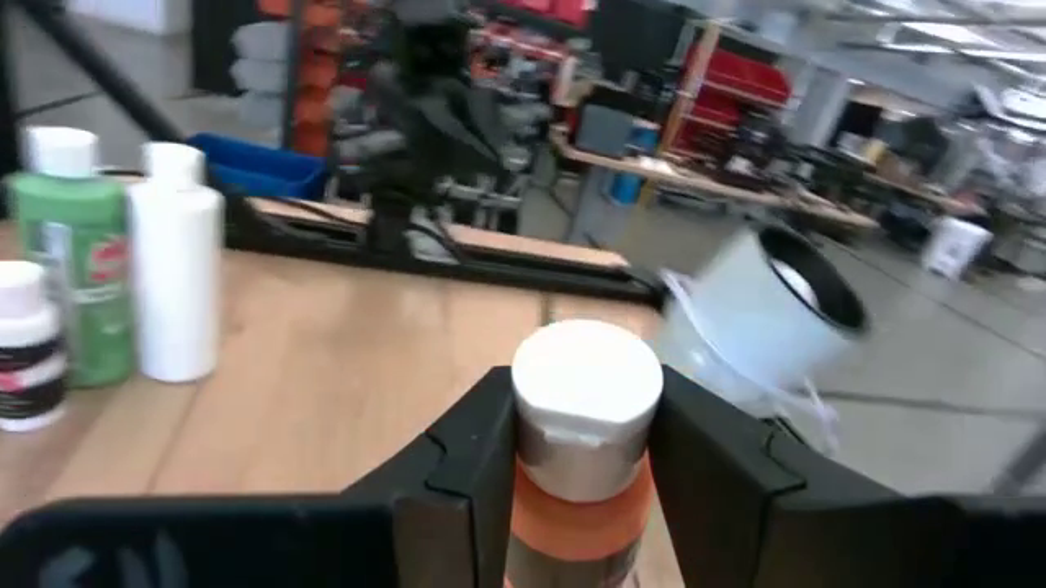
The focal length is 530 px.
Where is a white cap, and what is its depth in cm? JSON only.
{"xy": [59, 146], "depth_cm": 29.2}
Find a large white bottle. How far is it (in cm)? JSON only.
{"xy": [175, 211], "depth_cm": 32.2}
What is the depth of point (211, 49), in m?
3.017
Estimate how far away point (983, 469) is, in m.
2.247
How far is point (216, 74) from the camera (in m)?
3.071
